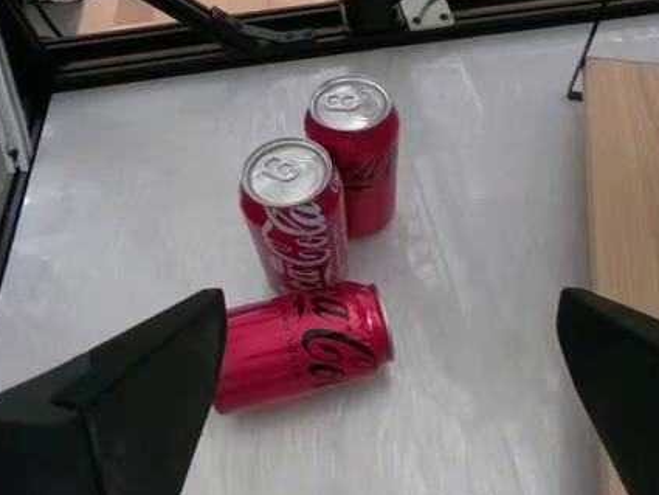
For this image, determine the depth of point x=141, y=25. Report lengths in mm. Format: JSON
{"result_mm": 569}
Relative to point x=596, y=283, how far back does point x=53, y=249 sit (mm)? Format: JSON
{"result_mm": 103}
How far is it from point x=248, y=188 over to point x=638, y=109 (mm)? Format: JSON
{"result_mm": 338}
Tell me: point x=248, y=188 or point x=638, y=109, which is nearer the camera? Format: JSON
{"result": "point x=248, y=188"}
